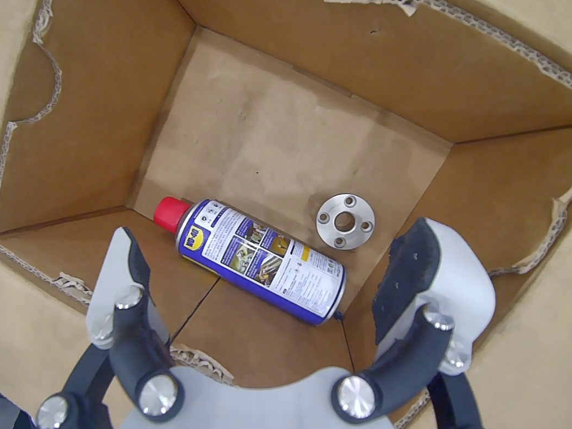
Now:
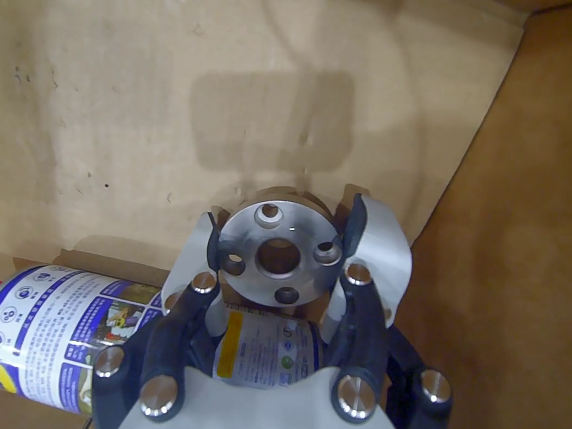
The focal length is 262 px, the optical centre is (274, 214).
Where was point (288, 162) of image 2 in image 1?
[346, 181]
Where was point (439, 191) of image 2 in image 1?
[410, 211]
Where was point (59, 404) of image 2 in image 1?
[217, 259]
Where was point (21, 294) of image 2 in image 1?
[213, 205]
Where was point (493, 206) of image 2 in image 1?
[428, 212]
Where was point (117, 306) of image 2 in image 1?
[253, 224]
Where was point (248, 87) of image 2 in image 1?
[337, 147]
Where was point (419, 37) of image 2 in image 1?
[408, 145]
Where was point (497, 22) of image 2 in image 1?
[440, 145]
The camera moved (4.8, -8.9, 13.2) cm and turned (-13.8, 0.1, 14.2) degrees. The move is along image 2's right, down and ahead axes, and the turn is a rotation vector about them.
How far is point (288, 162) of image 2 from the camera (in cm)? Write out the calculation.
Same point in image 1: (346, 181)
Lens distortion: small
With the camera's turn undone = (346, 181) rotated by (13.8, -0.1, -14.2) degrees = (331, 96)
Shift in y = 96 - 162 = -66 px
Pixels from centre = 96 - 214 = -118 px
Depth = (focal length * move down - pixels from centre * move ahead) / shift = (262 * (-8.9) - (-118) * 13.2) / (-66) = (-2331.8 - (-1557.6)) / (-66) = -774.2 / (-66) = 11.7 cm
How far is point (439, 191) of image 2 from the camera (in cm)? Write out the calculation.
Same point in image 1: (410, 211)
Lens distortion: small
With the camera's turn undone = (410, 211) rotated by (13.8, -0.1, -14.2) degrees = (403, 112)
Shift in y = 112 - 191 = -79 px
Pixels from centre = 112 - 214 = -102 px
Depth = (focal length * move down - pixels from centre * move ahead) / shift = (262 * (-8.9) - (-102) * 13.2) / (-79) = (-2331.8 - (-1346.4)) / (-79) = -985.4 / (-79) = 12.5 cm
